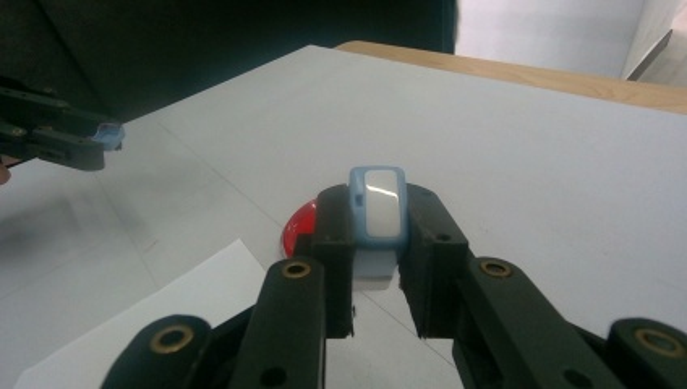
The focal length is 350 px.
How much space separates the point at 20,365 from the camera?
0.21m

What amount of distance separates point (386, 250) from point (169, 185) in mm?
309

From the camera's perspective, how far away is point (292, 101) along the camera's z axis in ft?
1.45

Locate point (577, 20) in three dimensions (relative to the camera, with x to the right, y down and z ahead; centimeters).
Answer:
(92.3, -68.4, 136.3)

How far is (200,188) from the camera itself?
0.33 m

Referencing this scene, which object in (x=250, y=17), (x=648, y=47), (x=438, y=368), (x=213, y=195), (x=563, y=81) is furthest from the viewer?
(x=648, y=47)

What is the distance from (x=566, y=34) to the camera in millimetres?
1407

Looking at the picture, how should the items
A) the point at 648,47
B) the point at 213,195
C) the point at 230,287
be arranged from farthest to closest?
the point at 648,47 > the point at 213,195 > the point at 230,287

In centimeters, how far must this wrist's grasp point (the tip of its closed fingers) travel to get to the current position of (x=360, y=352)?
10.0

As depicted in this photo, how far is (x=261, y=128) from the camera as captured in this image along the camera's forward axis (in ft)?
1.31

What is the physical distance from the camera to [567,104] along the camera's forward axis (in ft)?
1.09

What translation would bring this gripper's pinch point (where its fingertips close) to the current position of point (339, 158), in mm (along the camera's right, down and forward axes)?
(-11, -42, 213)

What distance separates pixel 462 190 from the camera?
0.26m

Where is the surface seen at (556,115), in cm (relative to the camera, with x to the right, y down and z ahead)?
(19.7, -7.2, 31.9)

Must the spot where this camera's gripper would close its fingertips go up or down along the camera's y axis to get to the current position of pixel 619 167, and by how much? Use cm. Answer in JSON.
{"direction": "up", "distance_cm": 2.8}

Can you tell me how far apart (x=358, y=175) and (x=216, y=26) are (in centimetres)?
115.7

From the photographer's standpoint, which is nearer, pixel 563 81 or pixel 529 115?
pixel 529 115

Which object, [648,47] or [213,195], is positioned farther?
[648,47]

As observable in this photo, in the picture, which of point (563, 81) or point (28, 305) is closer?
point (28, 305)

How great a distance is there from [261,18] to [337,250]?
1199 mm

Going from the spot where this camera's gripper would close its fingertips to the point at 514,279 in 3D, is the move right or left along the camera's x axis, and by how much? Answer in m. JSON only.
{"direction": "right", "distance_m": 0.025}

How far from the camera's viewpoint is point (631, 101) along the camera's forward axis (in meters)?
0.35

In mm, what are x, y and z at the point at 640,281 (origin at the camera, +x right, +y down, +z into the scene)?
(157, 45, 183)

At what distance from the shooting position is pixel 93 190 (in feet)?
1.16

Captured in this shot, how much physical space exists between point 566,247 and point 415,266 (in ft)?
0.56

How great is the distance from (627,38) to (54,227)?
1.78m

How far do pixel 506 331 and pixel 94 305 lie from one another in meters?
0.27
